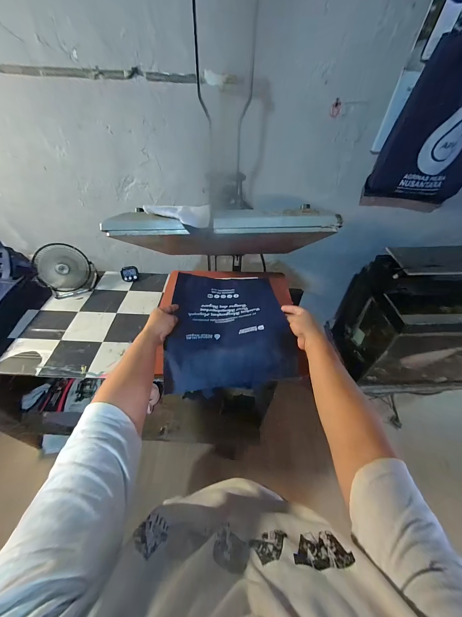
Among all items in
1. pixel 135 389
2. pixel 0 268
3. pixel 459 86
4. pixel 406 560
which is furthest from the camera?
pixel 0 268

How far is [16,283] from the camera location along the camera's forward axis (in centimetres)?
84.0

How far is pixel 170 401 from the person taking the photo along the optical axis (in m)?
1.07

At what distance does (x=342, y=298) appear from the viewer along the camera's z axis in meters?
1.21

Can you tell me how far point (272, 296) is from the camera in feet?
2.19

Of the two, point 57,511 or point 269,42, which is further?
point 269,42

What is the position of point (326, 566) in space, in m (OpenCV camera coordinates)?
(0.093, 0.250, 0.219)

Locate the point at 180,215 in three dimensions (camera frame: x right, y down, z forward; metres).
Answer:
(-0.077, -0.141, 0.344)

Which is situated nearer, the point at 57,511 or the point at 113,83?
the point at 57,511

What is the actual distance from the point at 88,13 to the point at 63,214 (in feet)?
2.04

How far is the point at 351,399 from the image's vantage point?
36.6 cm

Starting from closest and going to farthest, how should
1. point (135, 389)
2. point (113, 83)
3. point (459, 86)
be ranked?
point (135, 389) → point (459, 86) → point (113, 83)

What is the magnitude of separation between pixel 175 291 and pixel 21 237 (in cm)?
87.0

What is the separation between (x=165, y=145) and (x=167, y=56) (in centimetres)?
20.6

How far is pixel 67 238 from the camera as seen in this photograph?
103.3cm

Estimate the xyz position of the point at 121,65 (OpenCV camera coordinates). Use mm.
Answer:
(-311, -690, 641)

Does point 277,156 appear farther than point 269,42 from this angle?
Yes

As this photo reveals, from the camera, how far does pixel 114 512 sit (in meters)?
0.23

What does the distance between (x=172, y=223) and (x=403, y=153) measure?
791mm

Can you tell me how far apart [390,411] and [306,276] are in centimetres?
103.7

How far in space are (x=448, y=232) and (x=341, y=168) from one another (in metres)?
0.83

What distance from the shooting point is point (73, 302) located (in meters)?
0.89

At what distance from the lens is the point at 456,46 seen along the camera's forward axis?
0.58 metres
